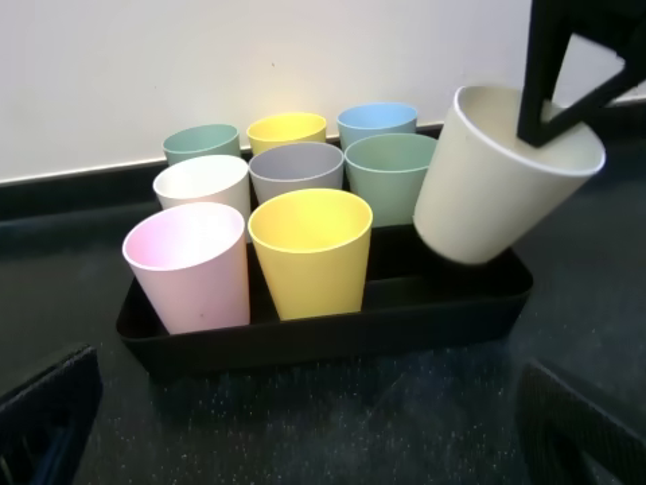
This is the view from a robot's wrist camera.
Operator: How far from the camera would you say the black tray located at <320, 329> is? Round it. Write numbers in words.
Robot: twenty-six centimetres
Operator: From this vantage point, how far off is point <72, 61>? Round it. Write numbers in words.
Robot: forty-one centimetres
Operator: 100 centimetres: is point <105, 175> farther than that from the camera? (yes/no)
Robot: no
Operator: For this image, determine the depth of point <72, 208>. Round it. Write numbers in words.
Robot: forty-seven centimetres
